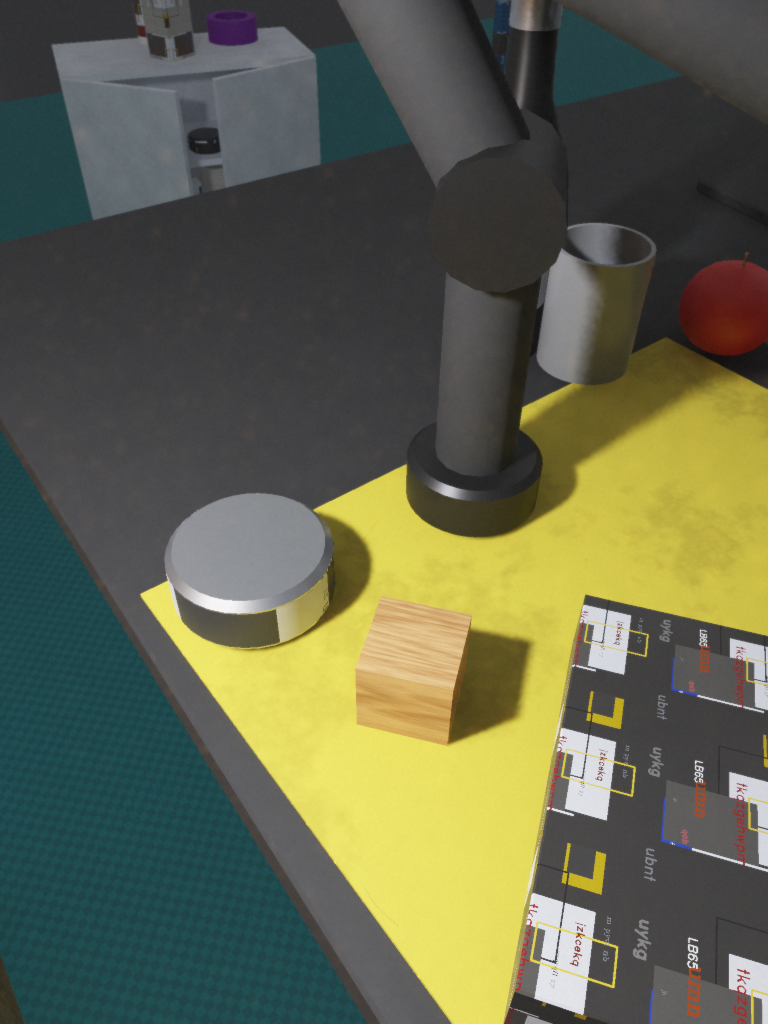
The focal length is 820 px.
Relative to the camera, is the block at (x=412, y=670) farther off than point (x=696, y=843)?
a) Yes
b) No
a
Depth reading at the mug at (x=595, y=303)?
a) 31.3 centimetres
b) 54.2 centimetres
b
how far apart the can at (x=251, y=570) and the block at (x=412, y=670)
a) 14.4 centimetres
b) 10.1 centimetres
c) 20.5 centimetres
d) 29.3 centimetres
b
Please estimate how far point (x=383, y=655) lies from the mug at (x=595, y=303).
a) 53.5 centimetres
b) 30.7 centimetres
b
Point (x=671, y=27) and the can at (x=251, y=570): which one is nearer to the camera?
a) point (x=671, y=27)
b) the can at (x=251, y=570)
a
How far off is point (x=737, y=498) from whoever took this picture?
a) 155.2 centimetres
b) 28.0 centimetres
c) 49.6 centimetres
d) 87.7 centimetres
c
how far away is point (x=186, y=820) from the camera in this shot
a) 133.5 centimetres
b) 245.3 centimetres
a
